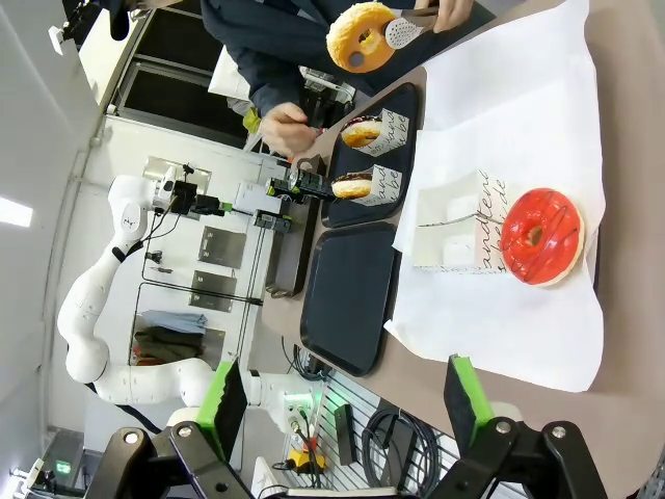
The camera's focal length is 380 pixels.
I want the depth gap: how far behind the spot at pixel (365,164) is the spot at pixel (315,416)?
a. 15.4 cm
b. 10.8 cm
c. 22.0 cm
Answer: c
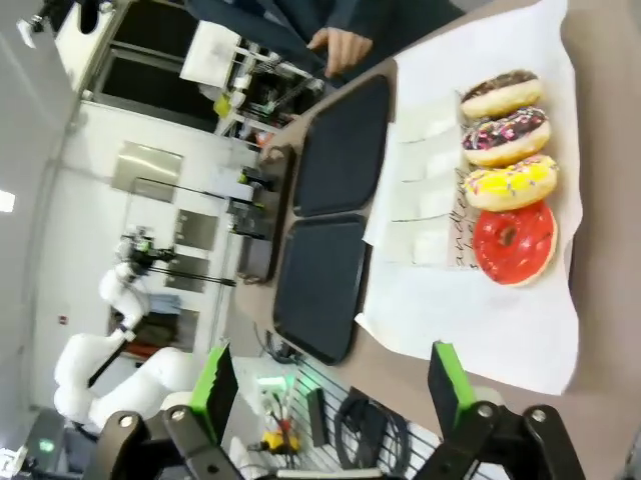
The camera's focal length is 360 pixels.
I want the depth gap: how far behind the spot at pixel (318,356) is the spot at pixel (180,173)?
a. 193.7 cm
b. 322.6 cm
c. 116.3 cm
Answer: b
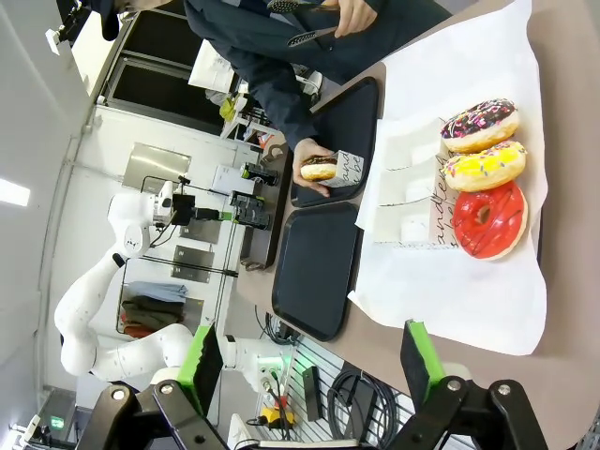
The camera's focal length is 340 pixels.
I want the depth gap: how far behind the spot at pixel (406,93) is the spot at pixel (211,289)?
a. 340.5 cm
b. 653.0 cm
Answer: a
